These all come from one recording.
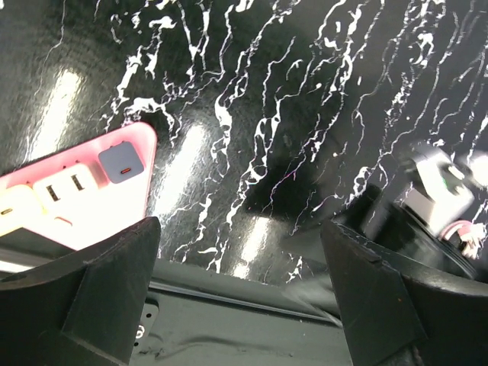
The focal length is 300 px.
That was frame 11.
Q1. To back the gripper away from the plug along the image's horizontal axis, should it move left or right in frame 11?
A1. right

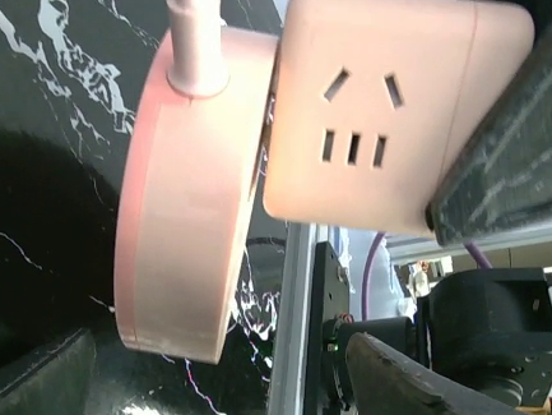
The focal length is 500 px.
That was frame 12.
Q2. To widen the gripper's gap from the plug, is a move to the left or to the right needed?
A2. left

